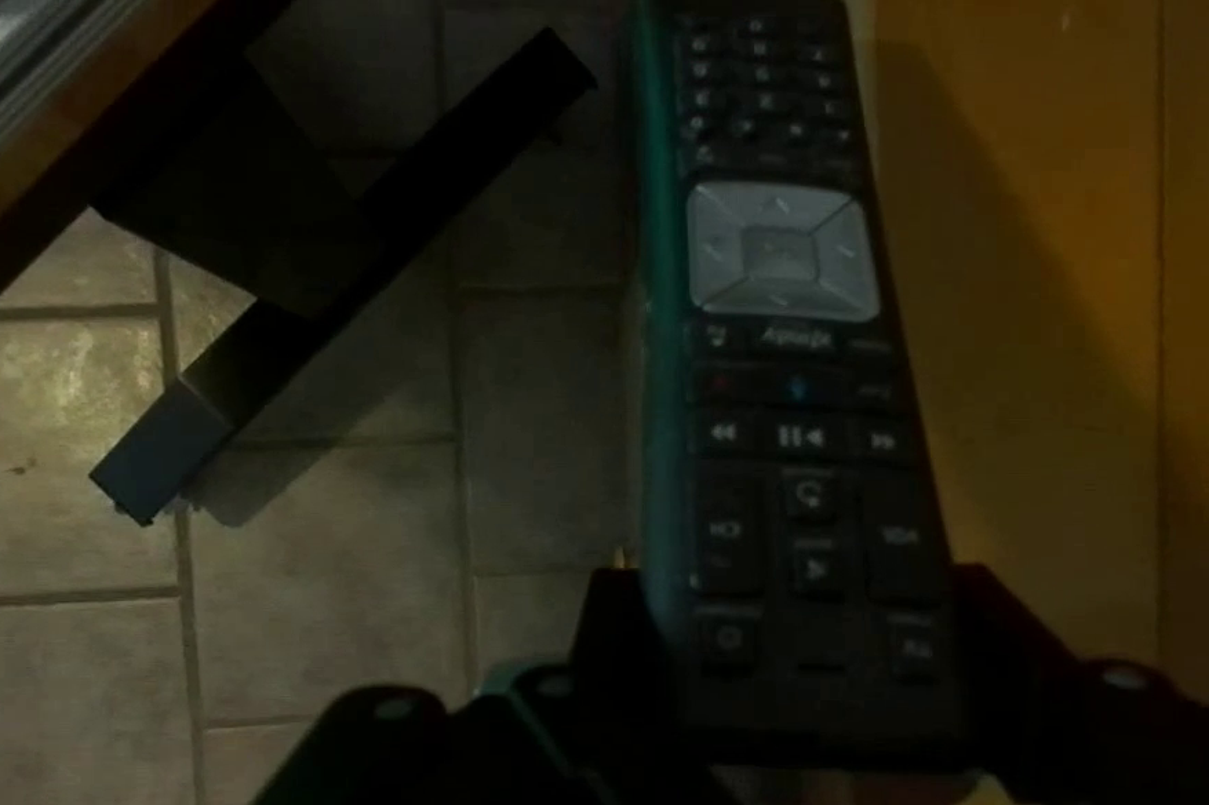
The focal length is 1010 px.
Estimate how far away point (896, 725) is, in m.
0.136
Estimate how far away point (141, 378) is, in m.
1.035
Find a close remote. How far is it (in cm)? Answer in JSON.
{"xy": [793, 543], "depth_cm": 14.9}
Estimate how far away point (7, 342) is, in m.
1.019
